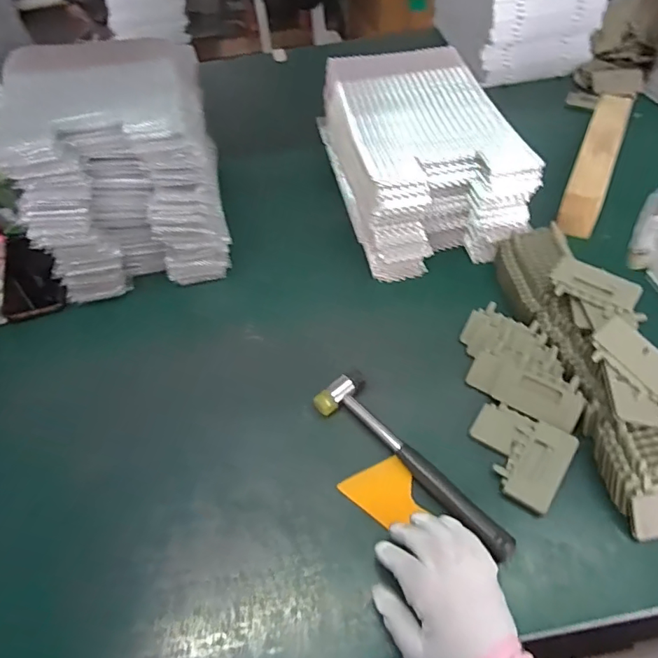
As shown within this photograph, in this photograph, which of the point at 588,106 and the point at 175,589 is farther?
the point at 588,106

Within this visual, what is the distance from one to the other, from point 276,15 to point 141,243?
219.0cm

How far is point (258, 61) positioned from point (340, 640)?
1124mm

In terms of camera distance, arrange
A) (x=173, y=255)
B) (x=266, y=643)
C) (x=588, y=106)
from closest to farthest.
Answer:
1. (x=266, y=643)
2. (x=173, y=255)
3. (x=588, y=106)

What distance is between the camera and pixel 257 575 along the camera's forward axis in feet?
1.509

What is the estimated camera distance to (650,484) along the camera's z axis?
446mm

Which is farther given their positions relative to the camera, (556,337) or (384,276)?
(384,276)

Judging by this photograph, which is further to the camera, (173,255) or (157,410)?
(173,255)

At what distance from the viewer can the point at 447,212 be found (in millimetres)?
668

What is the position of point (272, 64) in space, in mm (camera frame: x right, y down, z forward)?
(-127, -598, 1135)

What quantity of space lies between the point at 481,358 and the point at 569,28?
2.390 feet

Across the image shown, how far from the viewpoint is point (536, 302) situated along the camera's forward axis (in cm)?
57.4

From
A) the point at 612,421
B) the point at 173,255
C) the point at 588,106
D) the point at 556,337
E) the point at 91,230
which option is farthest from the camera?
the point at 588,106

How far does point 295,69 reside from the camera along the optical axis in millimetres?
1138

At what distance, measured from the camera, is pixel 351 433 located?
0.540 metres

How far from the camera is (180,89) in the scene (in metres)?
0.610

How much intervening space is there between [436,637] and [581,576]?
15.8cm

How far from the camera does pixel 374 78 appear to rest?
750 millimetres

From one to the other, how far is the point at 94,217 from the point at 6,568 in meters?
0.381

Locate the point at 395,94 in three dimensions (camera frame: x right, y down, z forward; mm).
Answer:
(96, -337, 721)

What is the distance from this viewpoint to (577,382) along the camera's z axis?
0.511m

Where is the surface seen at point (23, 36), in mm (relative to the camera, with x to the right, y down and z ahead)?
(-508, -485, 834)

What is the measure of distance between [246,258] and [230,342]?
150 millimetres
